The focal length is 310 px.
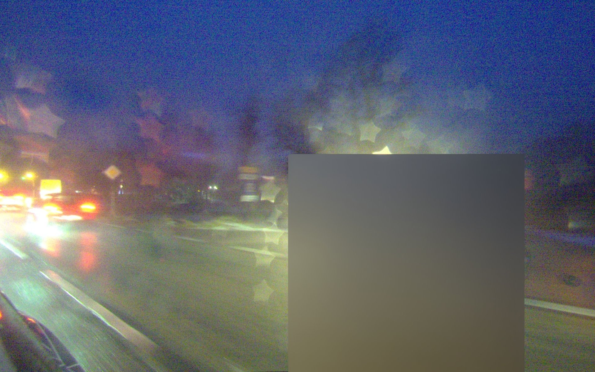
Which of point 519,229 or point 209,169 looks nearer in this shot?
point 519,229

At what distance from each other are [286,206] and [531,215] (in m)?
33.0

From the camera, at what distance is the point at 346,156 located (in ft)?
85.9

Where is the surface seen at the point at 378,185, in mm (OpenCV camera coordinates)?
(2830, 8, 10191)

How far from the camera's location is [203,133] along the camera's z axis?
2347cm

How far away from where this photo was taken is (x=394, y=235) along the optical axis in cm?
864

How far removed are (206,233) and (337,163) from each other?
14.6 meters

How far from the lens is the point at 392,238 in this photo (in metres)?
8.66

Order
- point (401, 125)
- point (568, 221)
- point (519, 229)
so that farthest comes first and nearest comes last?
point (401, 125) → point (519, 229) → point (568, 221)

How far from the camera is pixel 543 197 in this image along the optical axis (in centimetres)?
2012

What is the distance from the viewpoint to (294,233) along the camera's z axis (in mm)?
12090

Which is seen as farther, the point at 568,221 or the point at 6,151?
the point at 6,151

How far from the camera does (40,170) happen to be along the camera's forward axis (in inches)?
1163

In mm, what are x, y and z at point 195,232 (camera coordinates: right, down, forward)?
(-3603, 1698, 11415)

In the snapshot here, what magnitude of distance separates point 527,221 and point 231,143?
2086cm

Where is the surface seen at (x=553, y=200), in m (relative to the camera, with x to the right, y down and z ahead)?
(17.03, 0.99, 20.17)

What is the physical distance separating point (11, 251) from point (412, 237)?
1083 cm

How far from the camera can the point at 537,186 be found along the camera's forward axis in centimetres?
2038

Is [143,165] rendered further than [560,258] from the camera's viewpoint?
Yes

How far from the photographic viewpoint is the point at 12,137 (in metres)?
28.2

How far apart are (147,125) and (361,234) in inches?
1018

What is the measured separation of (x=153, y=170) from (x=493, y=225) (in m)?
27.4

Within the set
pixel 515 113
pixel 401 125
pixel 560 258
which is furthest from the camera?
pixel 401 125
